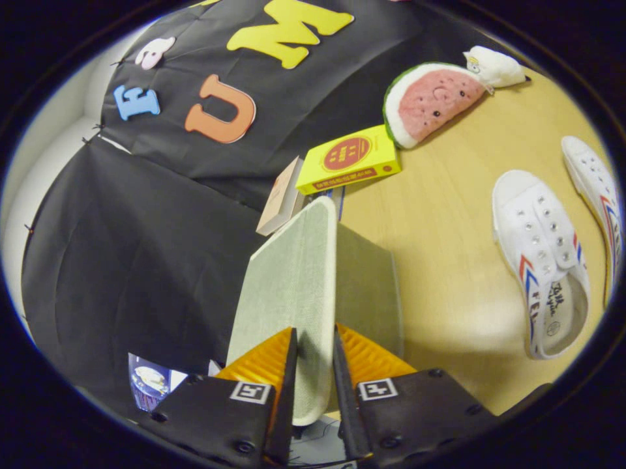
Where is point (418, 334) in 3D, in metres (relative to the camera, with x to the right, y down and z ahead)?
(0.141, 0.152, 0.223)

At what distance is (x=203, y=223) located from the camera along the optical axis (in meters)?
0.912

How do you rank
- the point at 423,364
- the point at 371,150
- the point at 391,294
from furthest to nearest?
1. the point at 371,150
2. the point at 391,294
3. the point at 423,364

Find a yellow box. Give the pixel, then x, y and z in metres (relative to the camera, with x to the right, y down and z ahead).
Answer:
(349, 159), at (0.085, -0.200, 0.456)

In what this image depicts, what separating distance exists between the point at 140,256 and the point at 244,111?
885mm

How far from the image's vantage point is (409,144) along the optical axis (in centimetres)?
37.2

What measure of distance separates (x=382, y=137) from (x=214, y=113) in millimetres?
678

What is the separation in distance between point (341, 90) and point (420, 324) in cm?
72.6

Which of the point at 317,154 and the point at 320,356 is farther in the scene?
the point at 317,154

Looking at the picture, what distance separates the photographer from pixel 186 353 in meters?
0.761

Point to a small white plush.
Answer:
(497, 66)

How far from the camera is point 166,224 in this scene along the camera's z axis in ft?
2.743

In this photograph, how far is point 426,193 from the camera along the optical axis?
324mm

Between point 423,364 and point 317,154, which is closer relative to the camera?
point 423,364

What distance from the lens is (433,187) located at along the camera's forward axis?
31.6cm

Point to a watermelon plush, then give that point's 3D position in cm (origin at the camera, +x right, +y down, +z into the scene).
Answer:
[431, 100], at (22.2, -29.2, 26.4)

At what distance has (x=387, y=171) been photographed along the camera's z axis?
1.335 ft

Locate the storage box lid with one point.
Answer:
(297, 280)

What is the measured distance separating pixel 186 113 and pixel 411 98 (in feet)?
2.904

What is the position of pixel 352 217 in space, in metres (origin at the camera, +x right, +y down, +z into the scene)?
(0.092, -0.046, 0.483)

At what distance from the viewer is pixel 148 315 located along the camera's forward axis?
0.720 m

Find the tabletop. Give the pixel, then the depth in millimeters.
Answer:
(450, 260), 238 millimeters
